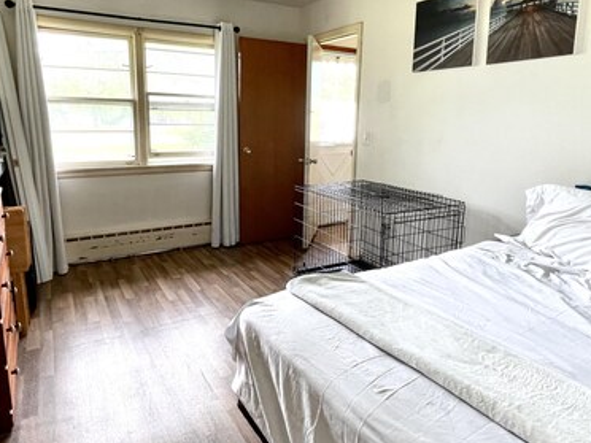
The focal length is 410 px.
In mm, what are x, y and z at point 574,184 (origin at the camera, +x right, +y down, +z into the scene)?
(1475, -207, 2258)

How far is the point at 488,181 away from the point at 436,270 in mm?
1110

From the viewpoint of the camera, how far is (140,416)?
190 cm

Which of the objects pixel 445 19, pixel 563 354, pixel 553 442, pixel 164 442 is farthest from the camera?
pixel 445 19

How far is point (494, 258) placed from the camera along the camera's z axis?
1.97 m

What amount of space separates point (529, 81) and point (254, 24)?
265 cm

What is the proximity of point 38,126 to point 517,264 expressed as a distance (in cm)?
331

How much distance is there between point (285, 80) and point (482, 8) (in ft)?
6.67

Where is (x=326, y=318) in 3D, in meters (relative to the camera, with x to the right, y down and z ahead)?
(0.10, 0.32, 1.43)

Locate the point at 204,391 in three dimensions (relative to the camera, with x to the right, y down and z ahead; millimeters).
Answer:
(-454, 820, 2079)

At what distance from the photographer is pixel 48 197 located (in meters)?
3.22

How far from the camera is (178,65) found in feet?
12.2

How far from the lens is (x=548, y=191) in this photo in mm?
2135

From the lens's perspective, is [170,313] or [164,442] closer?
[164,442]

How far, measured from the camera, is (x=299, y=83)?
13.8 feet

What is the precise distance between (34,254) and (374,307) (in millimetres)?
2807

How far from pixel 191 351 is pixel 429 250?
1.78 meters

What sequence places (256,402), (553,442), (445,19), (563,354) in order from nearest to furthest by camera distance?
(553,442)
(563,354)
(256,402)
(445,19)

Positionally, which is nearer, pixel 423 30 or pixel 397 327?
pixel 397 327

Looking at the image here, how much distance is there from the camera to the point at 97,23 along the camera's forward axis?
3231mm

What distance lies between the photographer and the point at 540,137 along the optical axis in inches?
92.9

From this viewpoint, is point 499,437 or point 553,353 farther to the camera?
point 553,353

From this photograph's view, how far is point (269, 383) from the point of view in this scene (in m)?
1.37
